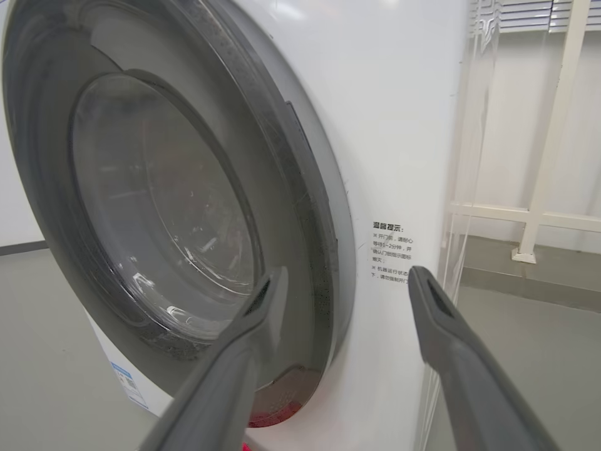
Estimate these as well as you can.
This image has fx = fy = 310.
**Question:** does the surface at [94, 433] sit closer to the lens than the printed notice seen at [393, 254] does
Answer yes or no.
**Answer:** No.

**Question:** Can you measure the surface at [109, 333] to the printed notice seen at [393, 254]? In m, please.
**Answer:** Roughly 0.489 m in a straight line.

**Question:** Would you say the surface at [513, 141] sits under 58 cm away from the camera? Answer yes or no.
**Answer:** No.

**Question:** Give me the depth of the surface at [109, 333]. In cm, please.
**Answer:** It's about 51.1 cm away.

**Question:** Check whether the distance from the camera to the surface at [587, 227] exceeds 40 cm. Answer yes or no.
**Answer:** Yes.

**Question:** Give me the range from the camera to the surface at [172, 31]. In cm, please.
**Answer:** About 24.6 cm.

